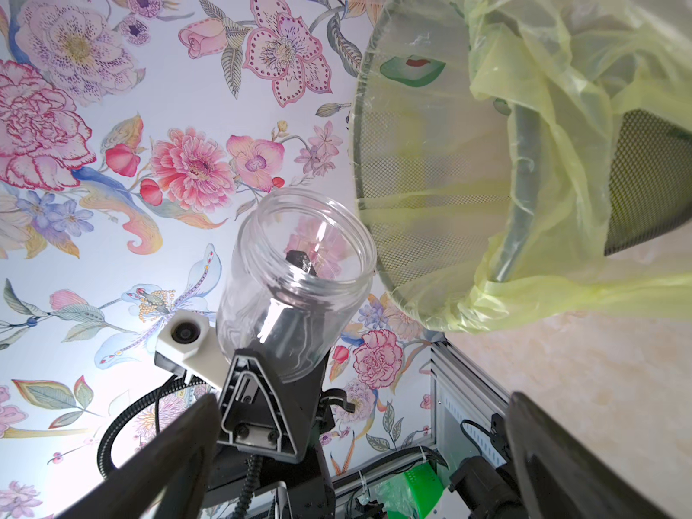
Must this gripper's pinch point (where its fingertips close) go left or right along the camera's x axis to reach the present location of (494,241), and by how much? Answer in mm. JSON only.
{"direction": "right", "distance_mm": 77}

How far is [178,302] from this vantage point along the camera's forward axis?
0.555m

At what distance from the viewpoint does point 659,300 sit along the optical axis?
0.125 metres

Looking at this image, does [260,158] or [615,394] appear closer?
[615,394]

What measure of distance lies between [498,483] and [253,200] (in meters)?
0.583

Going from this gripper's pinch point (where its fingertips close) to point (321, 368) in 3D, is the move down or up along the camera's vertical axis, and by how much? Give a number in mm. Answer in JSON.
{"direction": "down", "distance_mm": 32}

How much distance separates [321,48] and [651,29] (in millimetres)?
540

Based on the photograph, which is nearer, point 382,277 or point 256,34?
point 382,277

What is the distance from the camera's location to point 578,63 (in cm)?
10.6

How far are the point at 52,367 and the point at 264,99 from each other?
0.554 m

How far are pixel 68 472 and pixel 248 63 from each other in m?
0.754

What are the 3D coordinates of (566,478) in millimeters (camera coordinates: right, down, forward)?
(53, 49, 68)

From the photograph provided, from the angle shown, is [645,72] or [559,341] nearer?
[645,72]

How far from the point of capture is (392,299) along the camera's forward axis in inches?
11.06

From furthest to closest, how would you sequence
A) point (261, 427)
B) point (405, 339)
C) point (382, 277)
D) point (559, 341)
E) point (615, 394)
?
1. point (405, 339)
2. point (559, 341)
3. point (615, 394)
4. point (382, 277)
5. point (261, 427)

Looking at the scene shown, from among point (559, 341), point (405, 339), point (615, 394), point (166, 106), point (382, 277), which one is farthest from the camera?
point (405, 339)

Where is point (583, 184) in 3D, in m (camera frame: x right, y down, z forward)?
(0.111, -0.033, 0.128)

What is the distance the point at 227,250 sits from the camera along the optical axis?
55.8 cm

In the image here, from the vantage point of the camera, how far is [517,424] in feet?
0.292

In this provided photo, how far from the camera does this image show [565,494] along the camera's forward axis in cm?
7.6

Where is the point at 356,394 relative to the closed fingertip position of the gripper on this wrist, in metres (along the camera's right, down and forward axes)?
(0.021, 0.265, 0.638)

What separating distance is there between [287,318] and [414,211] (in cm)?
20.9

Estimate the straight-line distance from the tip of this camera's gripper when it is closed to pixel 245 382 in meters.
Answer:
0.102

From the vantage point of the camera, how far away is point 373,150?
12.17 inches

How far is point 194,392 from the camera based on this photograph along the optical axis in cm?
60.5

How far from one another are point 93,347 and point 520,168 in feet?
2.223

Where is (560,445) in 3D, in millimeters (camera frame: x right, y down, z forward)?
(53, 43, 70)
